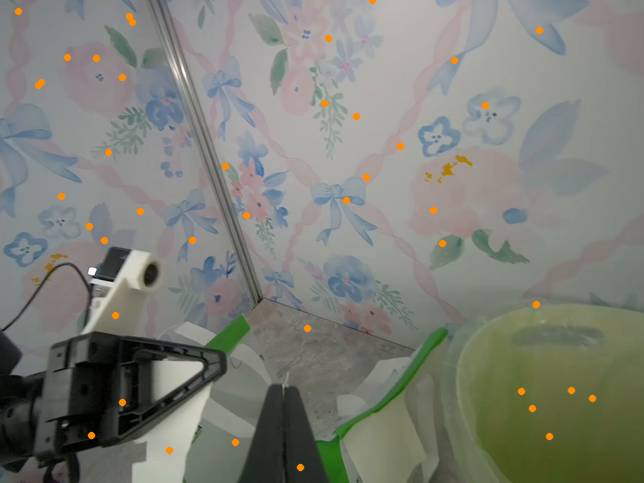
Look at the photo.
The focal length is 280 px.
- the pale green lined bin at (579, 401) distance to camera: 351 millimetres
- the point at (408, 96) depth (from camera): 491 millimetres
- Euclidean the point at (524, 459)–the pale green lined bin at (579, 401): 97 millimetres
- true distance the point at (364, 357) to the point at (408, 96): 547 millimetres
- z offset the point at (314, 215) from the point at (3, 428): 539 millimetres
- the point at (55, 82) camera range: 497 millimetres
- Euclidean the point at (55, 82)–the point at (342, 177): 609 millimetres
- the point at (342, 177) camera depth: 621 millimetres
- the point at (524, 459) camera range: 379 millimetres
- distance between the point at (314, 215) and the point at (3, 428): 605 millimetres
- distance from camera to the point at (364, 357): 708 millimetres
